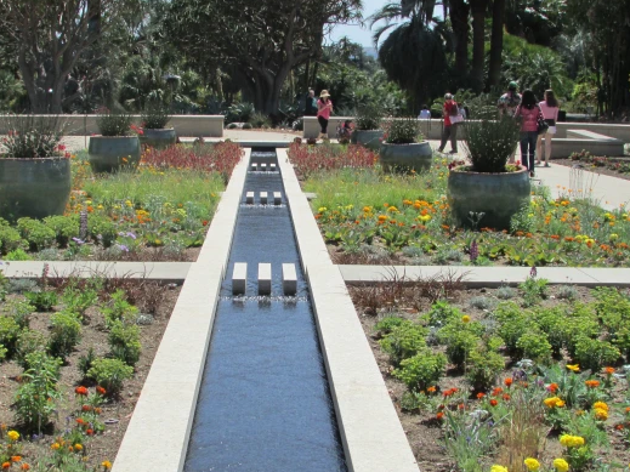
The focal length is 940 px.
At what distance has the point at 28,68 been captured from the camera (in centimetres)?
3409

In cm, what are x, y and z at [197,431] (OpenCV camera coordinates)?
(-65, 108, 515)

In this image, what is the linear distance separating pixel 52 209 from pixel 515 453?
296 inches

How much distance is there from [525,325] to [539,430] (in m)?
1.58

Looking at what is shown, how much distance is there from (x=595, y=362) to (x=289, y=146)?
1702 centimetres

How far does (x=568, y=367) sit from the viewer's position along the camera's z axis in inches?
224

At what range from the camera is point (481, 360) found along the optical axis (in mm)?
5634

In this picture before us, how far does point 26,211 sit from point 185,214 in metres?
1.88

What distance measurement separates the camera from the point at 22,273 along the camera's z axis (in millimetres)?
8085

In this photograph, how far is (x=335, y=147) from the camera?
64.0 ft

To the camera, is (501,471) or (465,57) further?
(465,57)

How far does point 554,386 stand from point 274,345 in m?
2.24

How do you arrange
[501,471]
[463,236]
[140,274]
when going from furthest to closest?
1. [463,236]
2. [140,274]
3. [501,471]

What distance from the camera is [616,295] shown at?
7.11 m

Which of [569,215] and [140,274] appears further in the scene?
[569,215]

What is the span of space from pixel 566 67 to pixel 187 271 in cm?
5006

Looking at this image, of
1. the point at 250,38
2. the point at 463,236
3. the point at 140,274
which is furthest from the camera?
the point at 250,38

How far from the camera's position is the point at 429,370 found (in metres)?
5.49

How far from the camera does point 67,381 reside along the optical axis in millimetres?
5603

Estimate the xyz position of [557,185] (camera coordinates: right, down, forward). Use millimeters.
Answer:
(3914, -825, 15326)

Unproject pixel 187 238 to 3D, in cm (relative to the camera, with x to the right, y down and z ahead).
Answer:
(-139, 3, 1013)

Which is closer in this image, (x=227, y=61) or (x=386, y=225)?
(x=386, y=225)

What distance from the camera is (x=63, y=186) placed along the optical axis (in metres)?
10.7
